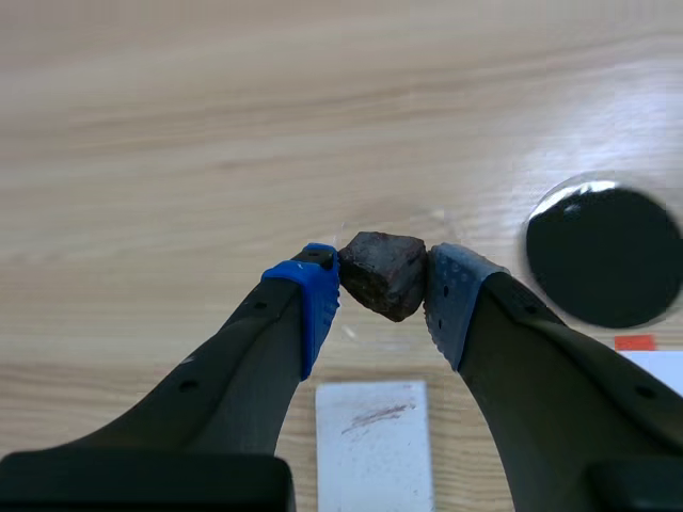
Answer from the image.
The camera is separated from the spot at (263, 73) by 0.307 meters.
The distance from the camera to the spot at (171, 147) comes out to 0.310 meters.
The distance between the lens and the spot at (282, 53) is 0.307 meters.
The range from the camera to the spot at (363, 386) is 0.234 meters.
Seen from the camera, the spot at (647, 189) lies at a depth of 0.236 meters.
Relative to the camera, the spot at (171, 174) sits at a depth of 0.305 meters.
The spot at (205, 192) sits 0.296 meters from the camera.
